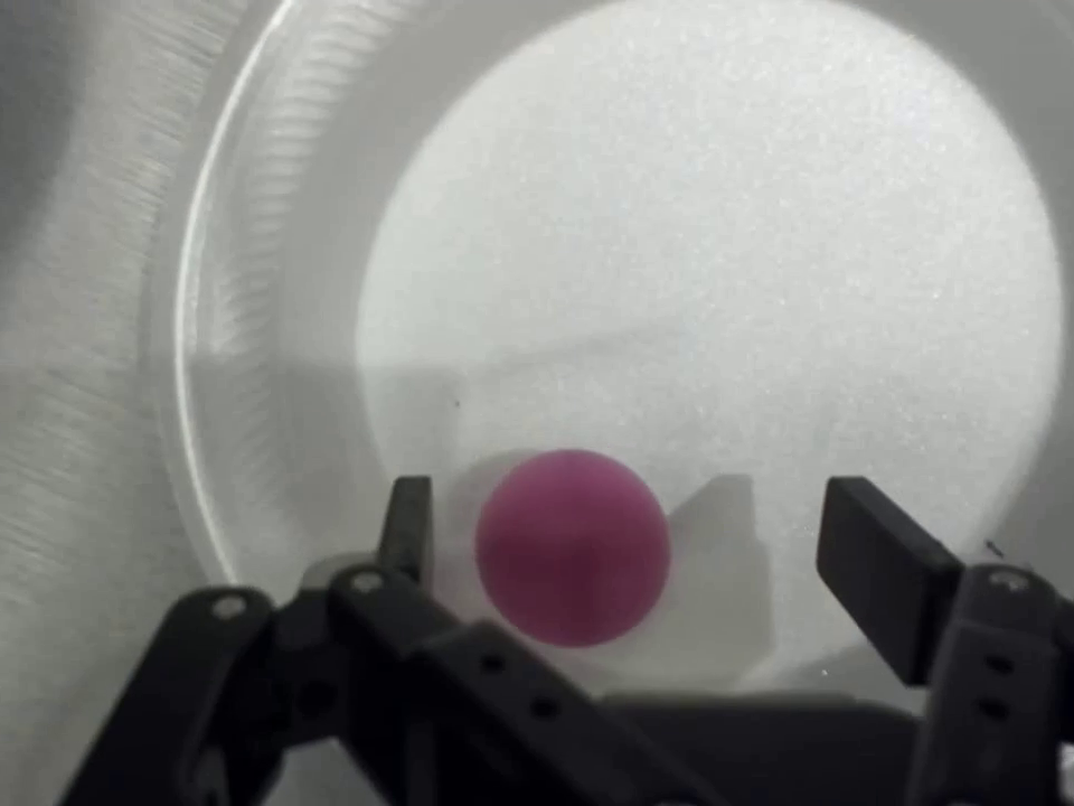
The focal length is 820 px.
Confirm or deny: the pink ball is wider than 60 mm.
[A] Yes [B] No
B
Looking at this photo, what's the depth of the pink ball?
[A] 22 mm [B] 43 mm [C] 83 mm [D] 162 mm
D
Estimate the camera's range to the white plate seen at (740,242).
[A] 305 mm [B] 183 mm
B
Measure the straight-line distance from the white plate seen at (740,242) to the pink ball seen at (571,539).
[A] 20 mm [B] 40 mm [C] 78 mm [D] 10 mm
C
